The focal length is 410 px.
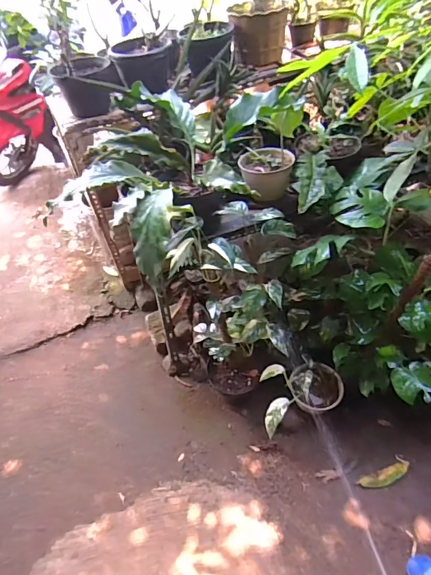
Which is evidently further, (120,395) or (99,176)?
(120,395)

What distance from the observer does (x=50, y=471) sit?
160.9 centimetres

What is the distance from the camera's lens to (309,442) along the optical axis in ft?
5.054

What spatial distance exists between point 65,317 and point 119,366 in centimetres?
45.4

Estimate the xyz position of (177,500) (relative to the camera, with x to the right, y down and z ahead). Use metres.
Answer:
(-0.138, 0.766, 1.482)

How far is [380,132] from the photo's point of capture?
1.631 metres

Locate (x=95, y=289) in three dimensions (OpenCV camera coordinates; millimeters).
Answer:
(-657, 11, 2259)

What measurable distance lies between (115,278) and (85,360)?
0.515 metres

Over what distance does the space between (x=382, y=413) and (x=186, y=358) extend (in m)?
0.837

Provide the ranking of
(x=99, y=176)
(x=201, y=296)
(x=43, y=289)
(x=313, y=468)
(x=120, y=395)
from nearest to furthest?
(x=99, y=176)
(x=313, y=468)
(x=120, y=395)
(x=201, y=296)
(x=43, y=289)

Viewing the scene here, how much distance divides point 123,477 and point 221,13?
1.969 metres

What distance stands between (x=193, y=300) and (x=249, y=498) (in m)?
0.919

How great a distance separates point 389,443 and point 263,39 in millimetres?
1668

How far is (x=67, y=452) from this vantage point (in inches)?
64.98

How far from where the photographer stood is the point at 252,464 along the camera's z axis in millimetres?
1548

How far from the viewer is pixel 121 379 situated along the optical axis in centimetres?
187.4

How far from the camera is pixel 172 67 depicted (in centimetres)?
165.9

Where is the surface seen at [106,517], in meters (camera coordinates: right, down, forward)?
(-0.386, 0.814, 1.457)

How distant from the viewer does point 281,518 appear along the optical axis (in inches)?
55.58

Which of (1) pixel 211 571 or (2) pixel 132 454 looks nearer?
(1) pixel 211 571

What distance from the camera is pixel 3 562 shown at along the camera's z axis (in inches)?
55.56

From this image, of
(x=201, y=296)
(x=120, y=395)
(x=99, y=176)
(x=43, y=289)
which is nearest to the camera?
(x=99, y=176)

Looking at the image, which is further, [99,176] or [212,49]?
[212,49]
